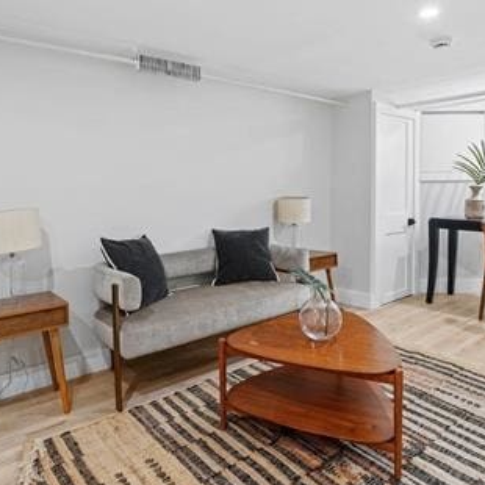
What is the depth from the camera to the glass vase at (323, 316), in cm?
234.0
